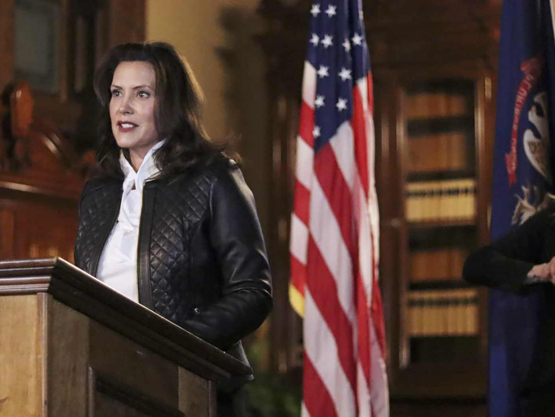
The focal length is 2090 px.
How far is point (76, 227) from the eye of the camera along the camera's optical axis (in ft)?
31.5

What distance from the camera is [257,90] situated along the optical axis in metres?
12.7

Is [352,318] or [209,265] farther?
[352,318]

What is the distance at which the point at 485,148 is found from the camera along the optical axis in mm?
10856

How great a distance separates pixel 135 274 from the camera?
12.8 ft

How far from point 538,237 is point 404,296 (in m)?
5.00

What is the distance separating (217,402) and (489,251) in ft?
8.43

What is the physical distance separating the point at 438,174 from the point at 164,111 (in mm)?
7124

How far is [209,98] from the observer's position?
40.7 feet

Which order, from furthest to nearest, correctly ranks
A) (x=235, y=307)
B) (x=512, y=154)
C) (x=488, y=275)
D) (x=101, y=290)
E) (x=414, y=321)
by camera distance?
(x=414, y=321) > (x=512, y=154) > (x=488, y=275) > (x=235, y=307) > (x=101, y=290)

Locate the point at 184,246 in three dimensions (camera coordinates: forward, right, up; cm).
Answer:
(390, -17, -7)

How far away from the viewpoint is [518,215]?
698 cm

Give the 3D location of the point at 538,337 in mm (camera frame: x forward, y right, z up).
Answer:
(6318, 787, -389)

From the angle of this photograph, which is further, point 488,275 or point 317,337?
point 317,337

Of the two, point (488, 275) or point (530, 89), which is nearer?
point (488, 275)

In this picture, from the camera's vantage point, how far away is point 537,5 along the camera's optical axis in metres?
7.27

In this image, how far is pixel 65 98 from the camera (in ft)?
34.6

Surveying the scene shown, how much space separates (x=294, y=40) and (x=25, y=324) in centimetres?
916

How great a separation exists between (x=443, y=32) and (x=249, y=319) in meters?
7.60

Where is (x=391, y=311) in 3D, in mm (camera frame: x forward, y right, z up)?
(11079, 604, -544)

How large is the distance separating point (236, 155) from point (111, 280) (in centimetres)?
45

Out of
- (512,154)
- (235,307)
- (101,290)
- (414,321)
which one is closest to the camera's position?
(101,290)

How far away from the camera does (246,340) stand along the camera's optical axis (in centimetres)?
1217
